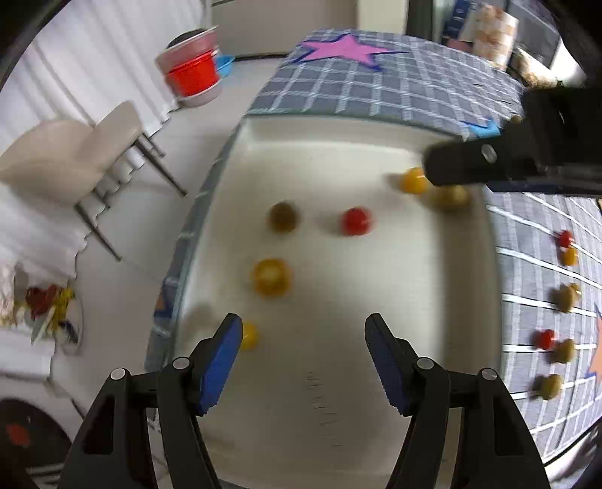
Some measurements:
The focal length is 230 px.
**Is the red cherry tomato seen at <356, 223> narrow enough to grasp if the fingers open to 9.8 millimeters?**
No

**Which way does the red container seen at <195, 75> need to move relative to the camera to reach the white tray seen at <304, 415>, farther or closer?**
Closer

**The red cherry tomato seen at <356, 223> is the goal: which vertical direction on screen gets the red container seen at <195, 75> there?**
Down

**Answer right or left: where is the red container seen at <195, 75> relative to the white tray seen at <304, 415> in the photo?**
Left

**Depth from the camera, the red cherry tomato seen at <356, 223> as reference: is the red container seen at <195, 75> closer or farther?**
Farther

**If the red container seen at <195, 75> were picked up and set down at the red cherry tomato seen at <356, 223>, which way would it have moved across the image: left or right?**
Right

**In the picture, does the path from the white tray seen at <304, 415> to the red container seen at <195, 75> go down or up?**
Up

